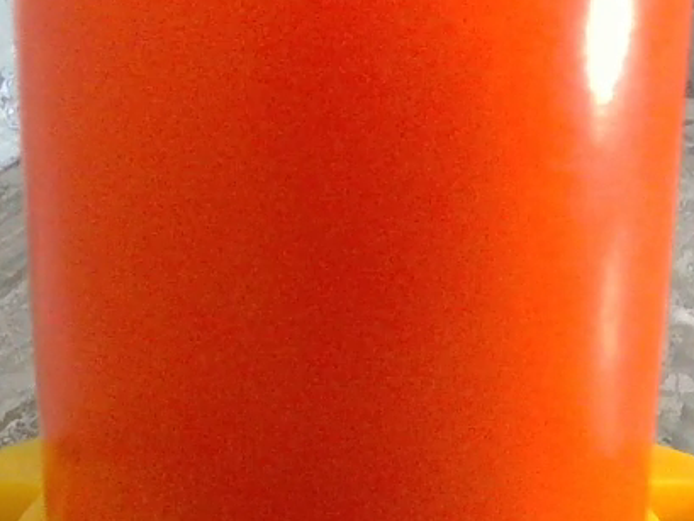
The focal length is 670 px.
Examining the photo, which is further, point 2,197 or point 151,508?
point 2,197

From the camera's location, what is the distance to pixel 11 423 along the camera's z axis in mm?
296

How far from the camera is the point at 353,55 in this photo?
0.135 feet

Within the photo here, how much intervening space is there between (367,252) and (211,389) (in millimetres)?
15

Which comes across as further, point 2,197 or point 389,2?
point 2,197

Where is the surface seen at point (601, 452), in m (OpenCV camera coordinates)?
(0.019, 0.014, 0.051)

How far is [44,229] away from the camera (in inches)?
2.00

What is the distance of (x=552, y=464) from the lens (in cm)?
5.0

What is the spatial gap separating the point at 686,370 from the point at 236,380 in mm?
310

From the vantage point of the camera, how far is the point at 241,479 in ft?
0.16

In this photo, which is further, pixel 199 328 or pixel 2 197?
pixel 2 197

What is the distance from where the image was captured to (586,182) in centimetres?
4.6

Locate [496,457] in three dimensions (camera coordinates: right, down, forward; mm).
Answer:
(10, 14, 48)

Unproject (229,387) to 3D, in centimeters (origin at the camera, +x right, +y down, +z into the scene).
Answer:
(-0.8, 0.9, 4.7)

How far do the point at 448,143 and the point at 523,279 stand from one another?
0.01 meters

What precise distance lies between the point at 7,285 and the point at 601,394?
1.266ft

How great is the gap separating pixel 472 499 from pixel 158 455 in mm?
23

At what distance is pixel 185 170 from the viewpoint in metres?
0.04

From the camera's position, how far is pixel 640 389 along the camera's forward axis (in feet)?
0.17

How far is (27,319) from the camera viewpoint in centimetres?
35.0
